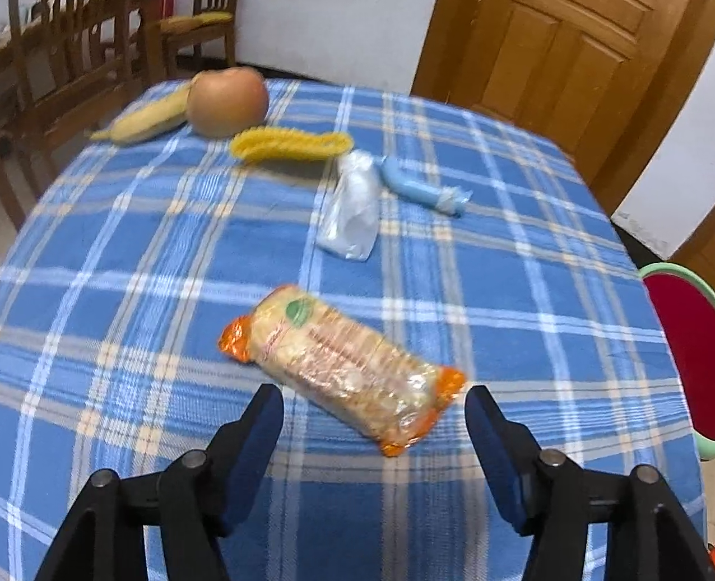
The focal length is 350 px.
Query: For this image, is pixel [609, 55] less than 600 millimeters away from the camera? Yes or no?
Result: No.
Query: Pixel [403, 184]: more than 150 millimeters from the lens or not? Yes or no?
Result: Yes.
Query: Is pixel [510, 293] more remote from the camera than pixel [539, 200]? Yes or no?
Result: No.
